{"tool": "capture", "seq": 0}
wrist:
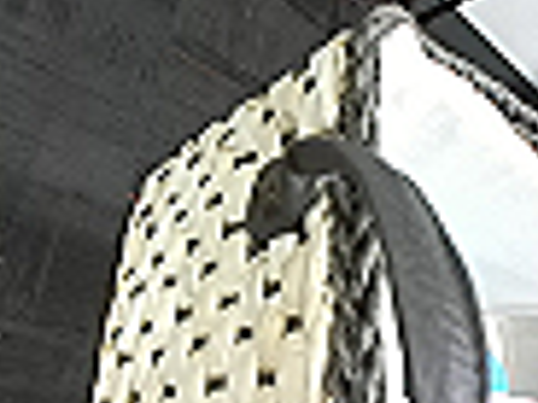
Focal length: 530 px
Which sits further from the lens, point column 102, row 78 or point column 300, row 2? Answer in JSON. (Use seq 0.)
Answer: {"estimate": "point column 300, row 2"}
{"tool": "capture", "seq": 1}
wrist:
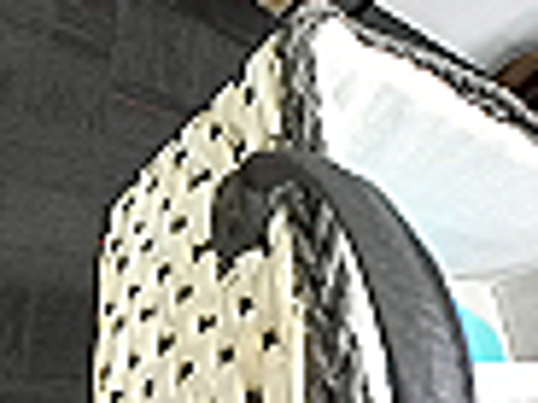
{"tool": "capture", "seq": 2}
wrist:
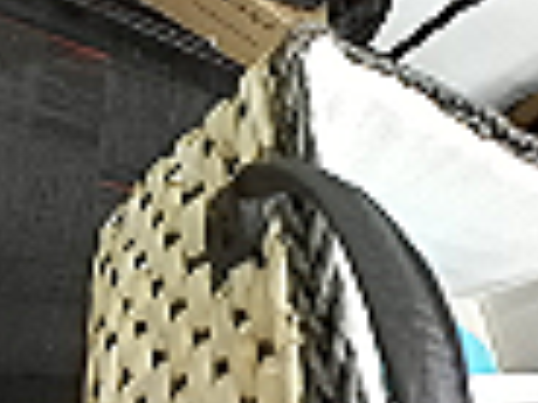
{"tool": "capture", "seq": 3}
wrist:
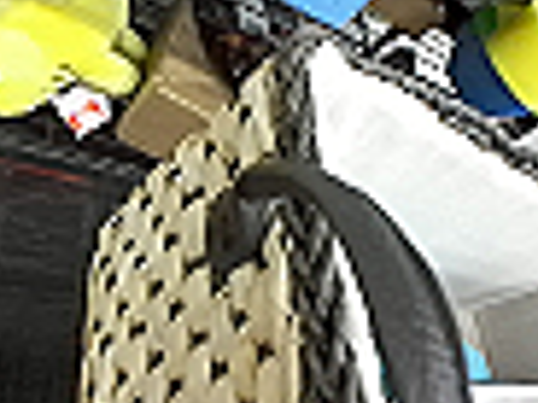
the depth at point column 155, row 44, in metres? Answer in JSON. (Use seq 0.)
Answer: {"estimate_m": 1.037}
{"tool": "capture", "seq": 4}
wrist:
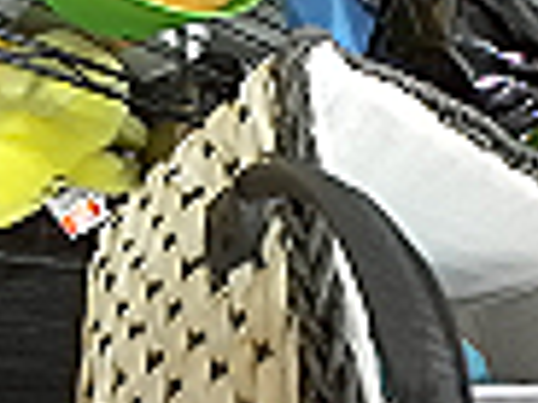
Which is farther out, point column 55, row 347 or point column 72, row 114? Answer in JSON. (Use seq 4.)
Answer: {"estimate": "point column 55, row 347"}
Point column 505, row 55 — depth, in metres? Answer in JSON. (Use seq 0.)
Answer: {"estimate_m": 1.770}
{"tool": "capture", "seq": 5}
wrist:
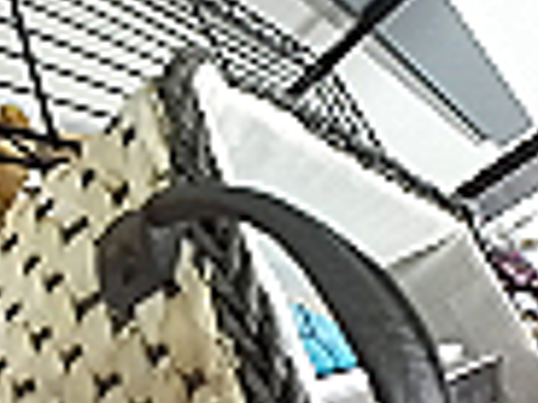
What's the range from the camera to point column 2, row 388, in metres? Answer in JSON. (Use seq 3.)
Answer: {"estimate_m": 0.773}
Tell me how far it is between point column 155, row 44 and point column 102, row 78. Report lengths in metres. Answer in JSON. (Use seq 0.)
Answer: {"estimate_m": 0.145}
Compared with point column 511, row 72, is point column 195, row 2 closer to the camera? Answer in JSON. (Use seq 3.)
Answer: {"estimate": false}
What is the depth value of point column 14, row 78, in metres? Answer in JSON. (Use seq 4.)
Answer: {"estimate_m": 0.615}
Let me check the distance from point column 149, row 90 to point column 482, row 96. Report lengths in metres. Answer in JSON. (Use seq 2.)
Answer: {"estimate_m": 1.210}
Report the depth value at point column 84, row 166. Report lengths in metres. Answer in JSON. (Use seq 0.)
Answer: {"estimate_m": 0.889}
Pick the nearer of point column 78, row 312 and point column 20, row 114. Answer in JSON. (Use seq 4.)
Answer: {"estimate": "point column 20, row 114"}
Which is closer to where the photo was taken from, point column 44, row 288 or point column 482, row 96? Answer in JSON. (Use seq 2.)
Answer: {"estimate": "point column 44, row 288"}
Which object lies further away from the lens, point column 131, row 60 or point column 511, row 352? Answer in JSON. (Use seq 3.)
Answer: {"estimate": "point column 131, row 60"}
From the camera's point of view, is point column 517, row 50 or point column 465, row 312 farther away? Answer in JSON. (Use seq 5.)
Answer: {"estimate": "point column 517, row 50"}
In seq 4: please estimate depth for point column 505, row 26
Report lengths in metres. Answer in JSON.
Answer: {"estimate_m": 0.388}
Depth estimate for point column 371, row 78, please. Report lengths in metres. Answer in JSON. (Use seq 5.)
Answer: {"estimate_m": 1.090}
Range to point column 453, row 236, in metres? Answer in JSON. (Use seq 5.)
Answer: {"estimate_m": 0.461}
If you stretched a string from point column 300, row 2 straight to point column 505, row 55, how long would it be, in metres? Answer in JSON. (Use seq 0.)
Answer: {"estimate_m": 0.832}
